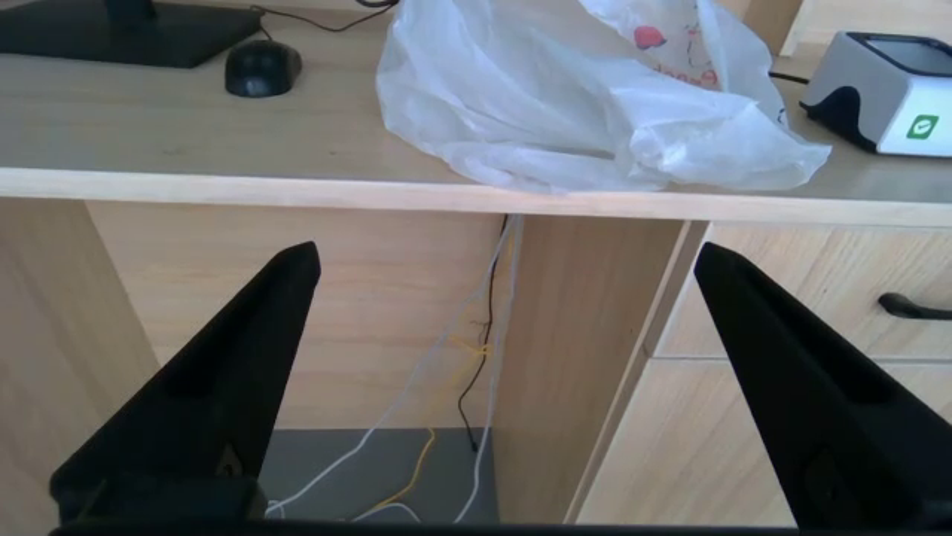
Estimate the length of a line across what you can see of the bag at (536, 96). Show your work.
Physical size ≈ 28.2 cm
Endpoints: (378, 96), (780, 96)
Size in the image = 780 − 378 = 402 px
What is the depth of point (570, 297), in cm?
60.5
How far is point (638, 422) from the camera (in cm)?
46.5
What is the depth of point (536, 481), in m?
0.767
